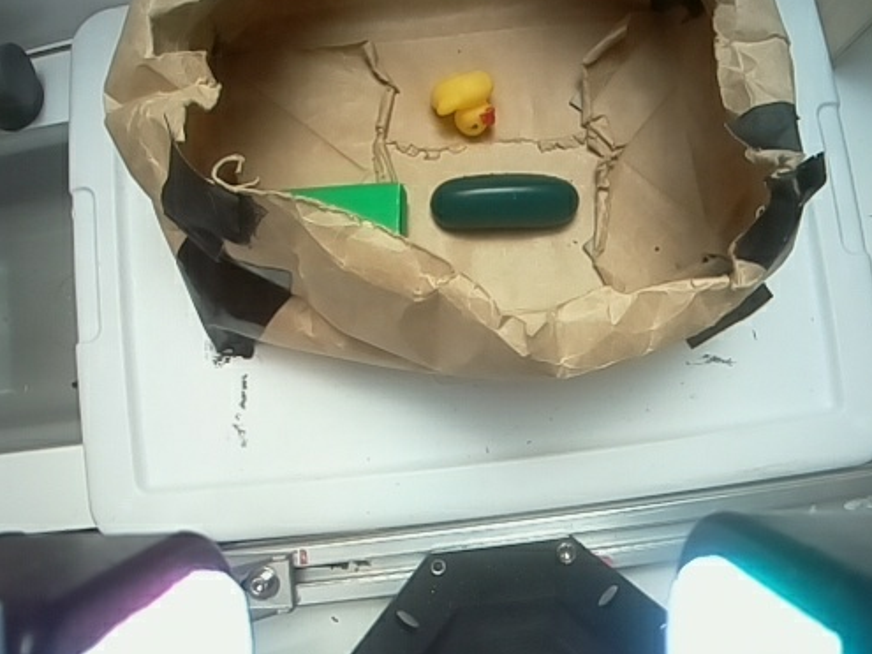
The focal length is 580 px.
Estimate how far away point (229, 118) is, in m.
0.30
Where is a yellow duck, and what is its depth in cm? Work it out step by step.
Pixel: (464, 94)
Edges: (461, 75), (465, 135)
Apparent size = √((465 − 461)² + (135 − 75)²) = 60 px
Real size ≈ 2.9 cm
Distance from the camera = focal length × real size / apparent size = 580 × 2.9 / 60 = 28.0 cm
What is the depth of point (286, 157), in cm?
30.3
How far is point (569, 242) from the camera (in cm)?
29.6
